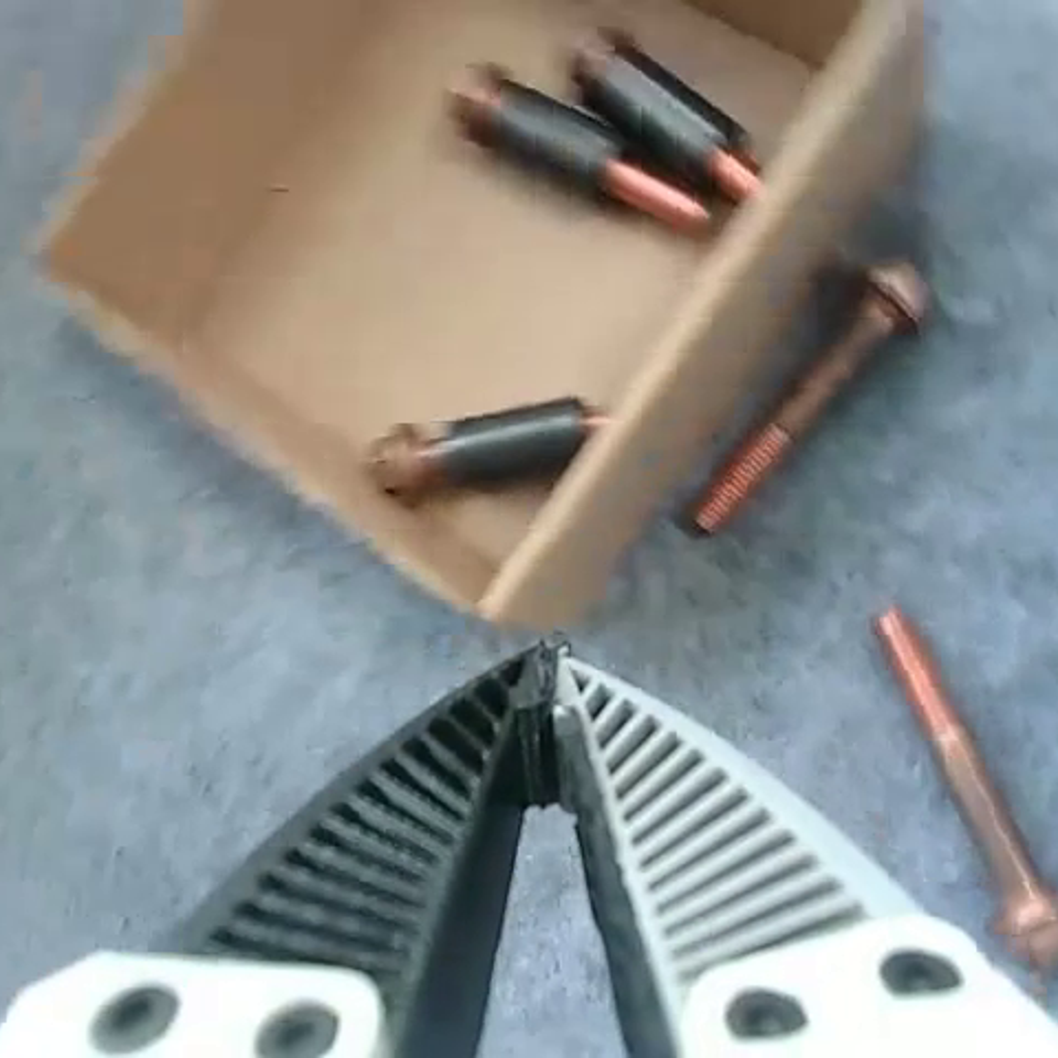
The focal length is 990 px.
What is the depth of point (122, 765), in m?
0.275
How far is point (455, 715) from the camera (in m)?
0.118
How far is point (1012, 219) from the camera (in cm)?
22.7
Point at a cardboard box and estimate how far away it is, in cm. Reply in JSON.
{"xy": [285, 232], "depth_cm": 28.1}
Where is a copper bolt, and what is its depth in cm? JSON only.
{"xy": [898, 292], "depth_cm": 21.9}
